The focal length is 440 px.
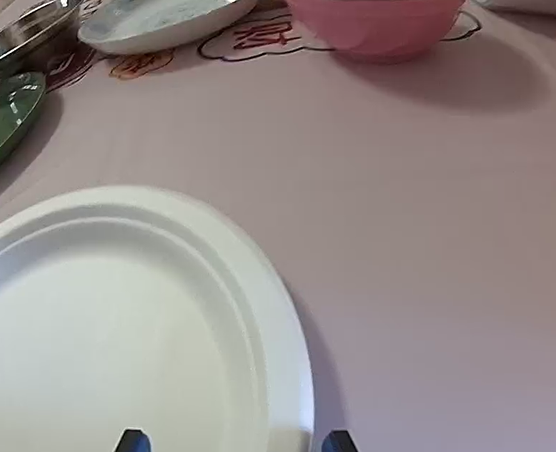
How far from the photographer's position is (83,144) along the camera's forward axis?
273mm

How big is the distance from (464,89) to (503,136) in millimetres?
46

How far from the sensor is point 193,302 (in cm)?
16.8

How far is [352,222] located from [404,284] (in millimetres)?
37

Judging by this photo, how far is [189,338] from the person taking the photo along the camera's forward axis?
159 millimetres

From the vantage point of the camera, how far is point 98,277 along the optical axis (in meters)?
0.183

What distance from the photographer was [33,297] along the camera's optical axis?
184 mm

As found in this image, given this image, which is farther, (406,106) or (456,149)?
(406,106)

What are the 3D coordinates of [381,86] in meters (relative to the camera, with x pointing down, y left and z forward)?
(-0.087, -0.063, 0.252)

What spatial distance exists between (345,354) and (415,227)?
0.214 ft

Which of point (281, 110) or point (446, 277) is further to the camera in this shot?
point (281, 110)

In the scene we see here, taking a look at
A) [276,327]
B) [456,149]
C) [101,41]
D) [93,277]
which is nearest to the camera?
[276,327]

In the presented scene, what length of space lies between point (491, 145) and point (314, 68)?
0.407 feet

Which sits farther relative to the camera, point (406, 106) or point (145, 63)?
point (145, 63)

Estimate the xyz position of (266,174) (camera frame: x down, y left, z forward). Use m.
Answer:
(-0.026, 0.005, 0.217)

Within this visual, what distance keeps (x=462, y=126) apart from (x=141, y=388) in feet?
0.666

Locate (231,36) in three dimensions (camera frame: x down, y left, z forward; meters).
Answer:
(-0.156, 0.033, 0.332)

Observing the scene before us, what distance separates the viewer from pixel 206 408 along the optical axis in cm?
14.2

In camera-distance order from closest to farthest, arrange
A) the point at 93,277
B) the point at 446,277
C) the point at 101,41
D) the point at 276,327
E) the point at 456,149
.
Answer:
the point at 276,327, the point at 446,277, the point at 93,277, the point at 456,149, the point at 101,41

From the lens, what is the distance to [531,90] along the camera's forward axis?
0.778ft

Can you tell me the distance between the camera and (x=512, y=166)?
197 millimetres

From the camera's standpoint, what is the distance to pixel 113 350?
6.34 inches

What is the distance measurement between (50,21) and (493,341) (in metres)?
0.514
